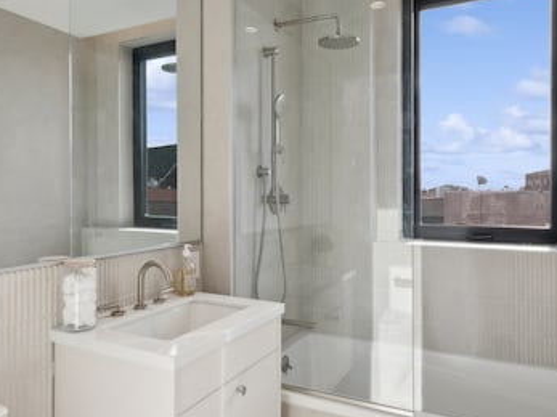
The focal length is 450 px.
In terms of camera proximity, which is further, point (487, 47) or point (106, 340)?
point (487, 47)

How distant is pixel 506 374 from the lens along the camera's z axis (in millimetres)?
2294

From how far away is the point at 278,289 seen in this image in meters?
2.09

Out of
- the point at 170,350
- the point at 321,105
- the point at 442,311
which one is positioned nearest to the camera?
the point at 170,350

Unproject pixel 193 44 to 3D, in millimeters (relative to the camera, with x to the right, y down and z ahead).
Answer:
(-396, -759, 2120)

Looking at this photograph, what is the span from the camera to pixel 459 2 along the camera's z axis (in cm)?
263

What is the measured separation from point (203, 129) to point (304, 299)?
3.05ft

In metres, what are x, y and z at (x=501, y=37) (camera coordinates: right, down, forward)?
(1.23, -0.94, 2.56)

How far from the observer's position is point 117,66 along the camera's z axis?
69.5 inches

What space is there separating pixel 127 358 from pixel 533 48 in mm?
2541

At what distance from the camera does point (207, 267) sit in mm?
2151

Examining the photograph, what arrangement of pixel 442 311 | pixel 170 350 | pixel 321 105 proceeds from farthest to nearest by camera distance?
pixel 442 311, pixel 321 105, pixel 170 350

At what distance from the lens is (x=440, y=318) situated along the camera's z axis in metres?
2.49

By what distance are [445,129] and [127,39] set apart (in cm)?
179

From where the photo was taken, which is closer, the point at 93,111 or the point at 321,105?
the point at 93,111

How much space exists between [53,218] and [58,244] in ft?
0.28

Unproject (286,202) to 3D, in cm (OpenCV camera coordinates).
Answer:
(4, -2, 210)

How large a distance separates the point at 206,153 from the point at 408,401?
1.38m

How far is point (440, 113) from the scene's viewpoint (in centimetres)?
265

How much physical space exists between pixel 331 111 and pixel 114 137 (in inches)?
35.7

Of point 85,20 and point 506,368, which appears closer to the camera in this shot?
point 85,20

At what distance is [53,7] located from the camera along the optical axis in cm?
149

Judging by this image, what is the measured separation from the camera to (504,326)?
2365 mm
